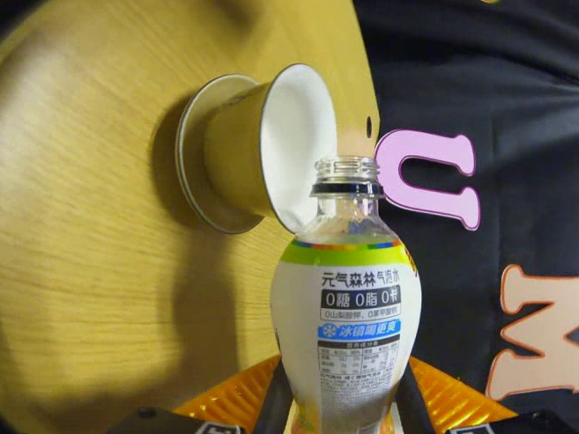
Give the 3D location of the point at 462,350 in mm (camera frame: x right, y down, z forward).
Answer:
(405, 373, 512)

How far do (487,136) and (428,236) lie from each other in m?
0.437

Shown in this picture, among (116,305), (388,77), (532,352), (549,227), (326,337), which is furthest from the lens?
(388,77)

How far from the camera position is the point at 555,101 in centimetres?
58.3

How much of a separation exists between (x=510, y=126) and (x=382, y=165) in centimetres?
48.9

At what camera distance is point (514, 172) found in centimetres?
62.4

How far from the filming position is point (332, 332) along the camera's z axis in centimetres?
8.3

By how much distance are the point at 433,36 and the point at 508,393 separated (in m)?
1.182

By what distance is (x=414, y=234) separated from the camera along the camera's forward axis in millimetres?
697

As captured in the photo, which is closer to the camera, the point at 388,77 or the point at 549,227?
the point at 549,227

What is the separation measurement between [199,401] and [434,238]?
0.720 m

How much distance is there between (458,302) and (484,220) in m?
0.265

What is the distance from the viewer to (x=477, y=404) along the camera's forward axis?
6.4cm

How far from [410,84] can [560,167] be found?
579mm

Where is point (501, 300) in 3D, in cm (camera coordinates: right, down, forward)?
(50.6, 23.0, 51.0)

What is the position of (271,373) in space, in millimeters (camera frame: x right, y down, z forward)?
(-12, 81, 111)

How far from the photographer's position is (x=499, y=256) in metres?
0.560

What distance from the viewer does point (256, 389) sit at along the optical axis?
98mm

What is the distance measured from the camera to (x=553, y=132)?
0.583 m

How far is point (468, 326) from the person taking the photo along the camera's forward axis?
1.744ft

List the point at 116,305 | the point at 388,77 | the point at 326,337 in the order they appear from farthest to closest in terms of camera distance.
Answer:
the point at 388,77 → the point at 116,305 → the point at 326,337

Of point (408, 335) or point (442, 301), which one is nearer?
point (408, 335)

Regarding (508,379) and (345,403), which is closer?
(345,403)
